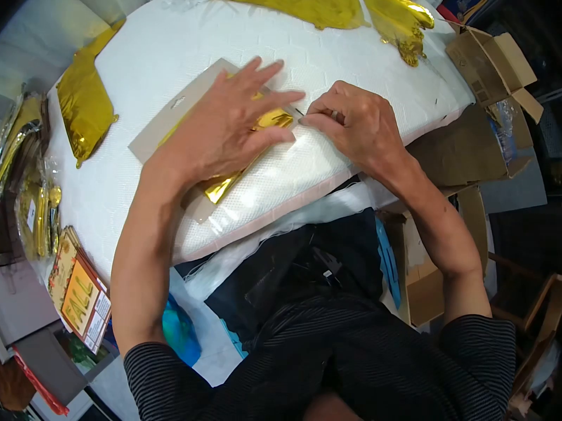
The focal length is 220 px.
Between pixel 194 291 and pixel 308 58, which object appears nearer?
pixel 308 58

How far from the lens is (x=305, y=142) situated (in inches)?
10.44

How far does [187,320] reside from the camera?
2.777 ft

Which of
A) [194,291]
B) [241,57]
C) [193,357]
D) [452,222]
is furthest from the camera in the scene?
[193,357]

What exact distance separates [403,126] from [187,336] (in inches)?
42.80

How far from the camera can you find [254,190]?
0.263 m

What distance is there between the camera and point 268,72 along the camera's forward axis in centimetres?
22.2

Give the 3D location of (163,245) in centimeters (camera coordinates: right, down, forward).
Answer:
(-12.9, 3.7, 21.0)

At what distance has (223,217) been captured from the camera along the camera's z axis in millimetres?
262

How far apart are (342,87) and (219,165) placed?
0.551 feet

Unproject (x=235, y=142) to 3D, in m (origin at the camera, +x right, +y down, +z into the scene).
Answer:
(-0.044, -0.066, 0.200)

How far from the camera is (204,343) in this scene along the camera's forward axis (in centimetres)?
87.7

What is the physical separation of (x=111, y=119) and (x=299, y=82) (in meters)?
0.302

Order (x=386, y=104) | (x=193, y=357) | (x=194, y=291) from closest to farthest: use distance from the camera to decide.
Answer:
(x=386, y=104)
(x=194, y=291)
(x=193, y=357)

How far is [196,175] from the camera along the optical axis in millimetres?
198

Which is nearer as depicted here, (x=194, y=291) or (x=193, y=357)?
(x=194, y=291)

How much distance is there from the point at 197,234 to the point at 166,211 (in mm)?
73

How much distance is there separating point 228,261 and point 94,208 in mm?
299

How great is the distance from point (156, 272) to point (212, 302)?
297 mm

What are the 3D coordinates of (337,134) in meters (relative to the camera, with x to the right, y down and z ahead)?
(0.064, -0.087, 0.230)

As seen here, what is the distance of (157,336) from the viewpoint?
22.1 centimetres

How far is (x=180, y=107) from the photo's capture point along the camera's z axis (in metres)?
0.258
